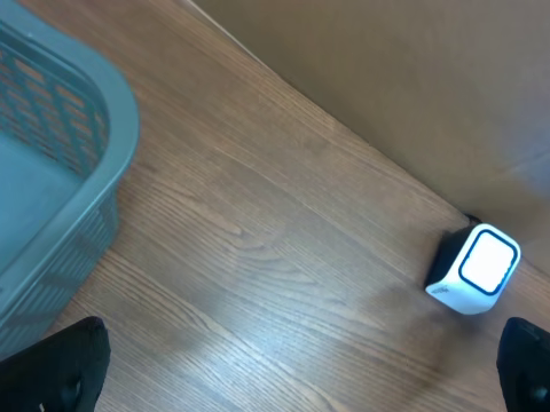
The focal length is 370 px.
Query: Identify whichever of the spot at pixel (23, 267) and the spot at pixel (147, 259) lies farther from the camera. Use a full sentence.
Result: Of the spot at pixel (23, 267) and the spot at pixel (147, 259), the one sitting further away is the spot at pixel (147, 259).
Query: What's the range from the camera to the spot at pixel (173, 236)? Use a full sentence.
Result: In this image, the depth of the spot at pixel (173, 236) is roughly 52.0 centimetres.
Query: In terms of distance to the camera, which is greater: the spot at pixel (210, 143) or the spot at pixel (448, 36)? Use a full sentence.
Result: Between the spot at pixel (210, 143) and the spot at pixel (448, 36), the more distant from the lens is the spot at pixel (210, 143).
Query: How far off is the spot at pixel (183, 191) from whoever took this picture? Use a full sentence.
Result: The distance from the camera to the spot at pixel (183, 191) is 54.2 centimetres.
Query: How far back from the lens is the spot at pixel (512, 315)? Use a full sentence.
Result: The spot at pixel (512, 315) has a depth from the camera of 60.4 centimetres.
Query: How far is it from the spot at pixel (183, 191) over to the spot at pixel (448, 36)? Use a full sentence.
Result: The vector from the spot at pixel (183, 191) to the spot at pixel (448, 36) has a length of 39.8 centimetres.
